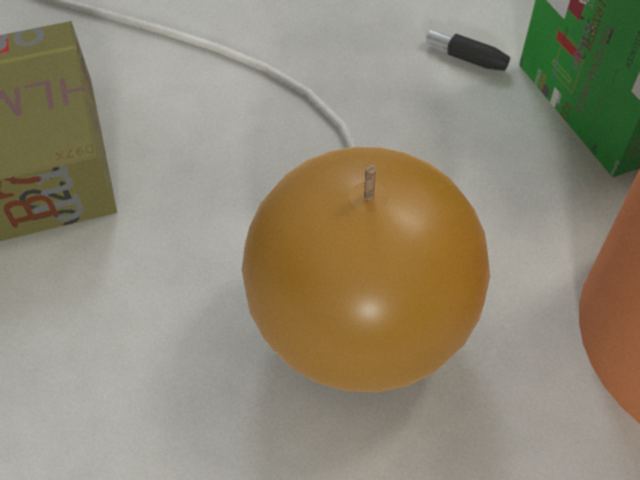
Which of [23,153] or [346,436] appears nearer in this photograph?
[346,436]

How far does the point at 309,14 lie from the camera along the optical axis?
12.87 inches

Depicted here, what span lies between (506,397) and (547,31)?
0.452 ft

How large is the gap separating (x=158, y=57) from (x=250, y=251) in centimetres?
14.6

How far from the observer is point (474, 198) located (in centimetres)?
26.6

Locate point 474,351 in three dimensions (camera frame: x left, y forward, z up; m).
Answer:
(-0.047, 0.231, -0.034)

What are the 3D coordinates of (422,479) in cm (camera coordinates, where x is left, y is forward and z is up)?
(-2.8, 20.8, -6.5)

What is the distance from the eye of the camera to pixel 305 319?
0.185 meters

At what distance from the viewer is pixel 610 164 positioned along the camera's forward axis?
0.880 feet

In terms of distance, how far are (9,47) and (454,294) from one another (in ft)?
0.608

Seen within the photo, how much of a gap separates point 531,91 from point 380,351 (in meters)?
0.157

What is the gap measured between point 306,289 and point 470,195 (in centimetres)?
10.5

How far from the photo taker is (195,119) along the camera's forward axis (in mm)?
291

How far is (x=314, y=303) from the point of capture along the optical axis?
7.16 inches

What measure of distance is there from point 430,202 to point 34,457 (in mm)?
130

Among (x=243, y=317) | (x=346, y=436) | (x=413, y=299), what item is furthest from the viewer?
(x=243, y=317)

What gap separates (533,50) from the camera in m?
0.292

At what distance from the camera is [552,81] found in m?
0.286

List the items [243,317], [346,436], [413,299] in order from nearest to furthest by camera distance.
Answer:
[413,299] → [346,436] → [243,317]

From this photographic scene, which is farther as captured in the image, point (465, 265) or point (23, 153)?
point (23, 153)

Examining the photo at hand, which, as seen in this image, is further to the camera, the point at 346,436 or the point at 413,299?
the point at 346,436

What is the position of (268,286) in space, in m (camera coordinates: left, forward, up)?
(0.013, 0.190, -0.012)

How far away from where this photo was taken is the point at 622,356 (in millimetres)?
209
